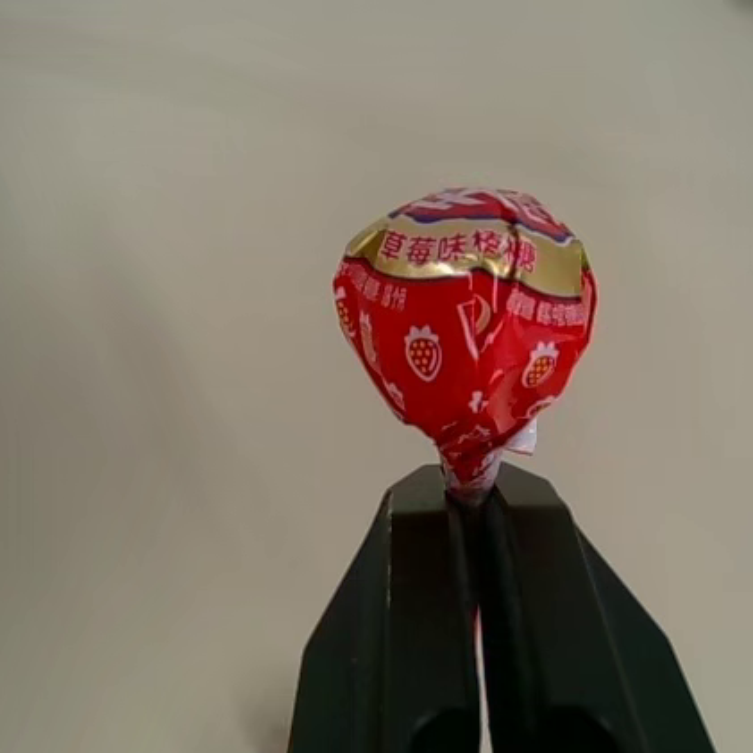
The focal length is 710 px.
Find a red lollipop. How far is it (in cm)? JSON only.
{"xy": [467, 331], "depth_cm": 7.5}
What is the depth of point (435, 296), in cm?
7.6
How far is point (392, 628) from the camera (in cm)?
6.5
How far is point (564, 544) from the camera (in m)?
0.08
